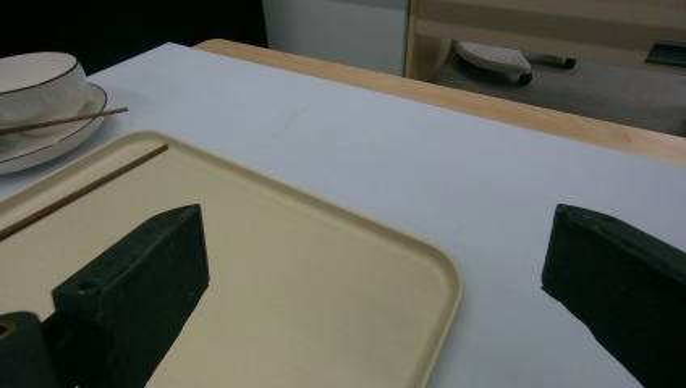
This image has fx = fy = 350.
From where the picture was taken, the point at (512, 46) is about 125.8 cm away.
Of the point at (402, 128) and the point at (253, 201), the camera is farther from the point at (402, 128).
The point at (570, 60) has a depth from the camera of 177.9 cm.
